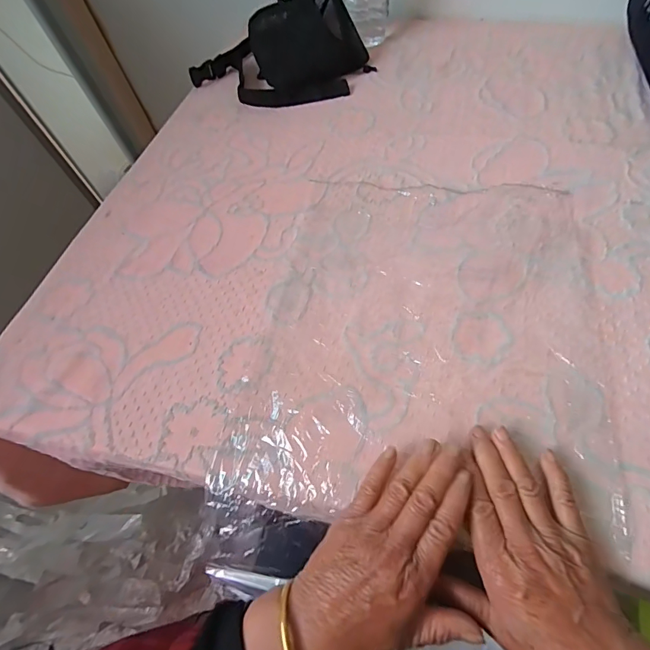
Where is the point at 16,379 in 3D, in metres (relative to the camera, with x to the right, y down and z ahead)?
(-0.290, 0.052, 0.403)

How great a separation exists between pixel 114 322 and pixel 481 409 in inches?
14.36

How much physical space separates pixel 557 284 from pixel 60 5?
45.60 inches

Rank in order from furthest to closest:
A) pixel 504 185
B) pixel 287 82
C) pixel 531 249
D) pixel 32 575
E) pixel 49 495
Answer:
pixel 32 575 → pixel 287 82 → pixel 49 495 → pixel 504 185 → pixel 531 249

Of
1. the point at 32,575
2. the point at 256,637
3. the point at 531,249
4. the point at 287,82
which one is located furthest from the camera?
the point at 32,575

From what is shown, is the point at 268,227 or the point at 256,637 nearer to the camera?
the point at 256,637

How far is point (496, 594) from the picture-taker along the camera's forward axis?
0.822 feet

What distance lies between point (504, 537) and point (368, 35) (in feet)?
2.360

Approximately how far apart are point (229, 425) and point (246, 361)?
61mm

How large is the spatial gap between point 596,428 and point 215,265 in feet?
1.290

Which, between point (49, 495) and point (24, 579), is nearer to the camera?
point (49, 495)

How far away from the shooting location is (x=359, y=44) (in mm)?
619

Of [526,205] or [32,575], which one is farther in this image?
[32,575]

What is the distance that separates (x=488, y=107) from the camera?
0.533 m

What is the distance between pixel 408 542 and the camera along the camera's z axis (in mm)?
258

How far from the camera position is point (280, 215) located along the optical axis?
1.552 feet

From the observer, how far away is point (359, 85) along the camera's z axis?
0.594 m

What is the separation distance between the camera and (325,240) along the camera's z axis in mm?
444

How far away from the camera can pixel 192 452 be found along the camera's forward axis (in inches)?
13.47

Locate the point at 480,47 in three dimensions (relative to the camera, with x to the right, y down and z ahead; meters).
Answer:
(0.248, -0.439, 0.609)

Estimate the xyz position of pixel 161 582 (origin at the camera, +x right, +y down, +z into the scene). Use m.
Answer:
(-0.316, 0.505, 0.811)

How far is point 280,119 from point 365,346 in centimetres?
38.3

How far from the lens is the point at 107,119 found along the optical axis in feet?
3.785
